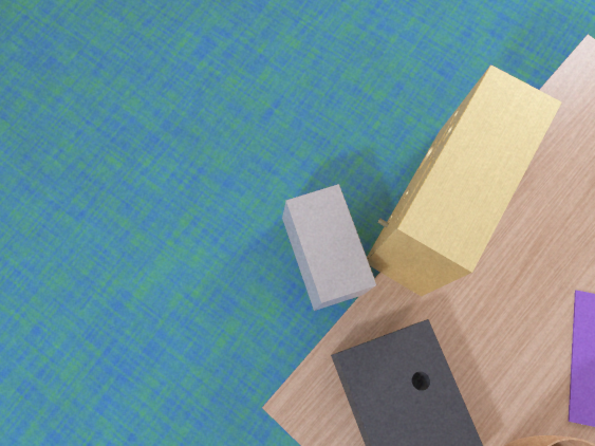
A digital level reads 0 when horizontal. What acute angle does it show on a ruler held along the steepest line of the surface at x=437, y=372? 0 degrees
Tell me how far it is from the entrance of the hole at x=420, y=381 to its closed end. 21 millimeters
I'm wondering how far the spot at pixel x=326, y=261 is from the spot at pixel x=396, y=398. 114 millimeters
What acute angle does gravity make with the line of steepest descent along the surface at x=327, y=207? 90 degrees
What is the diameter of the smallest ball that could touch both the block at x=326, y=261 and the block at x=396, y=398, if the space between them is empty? 36 millimeters
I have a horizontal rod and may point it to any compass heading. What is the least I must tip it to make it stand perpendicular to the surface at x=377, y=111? 90 degrees
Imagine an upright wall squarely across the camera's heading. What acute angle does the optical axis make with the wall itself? 14 degrees
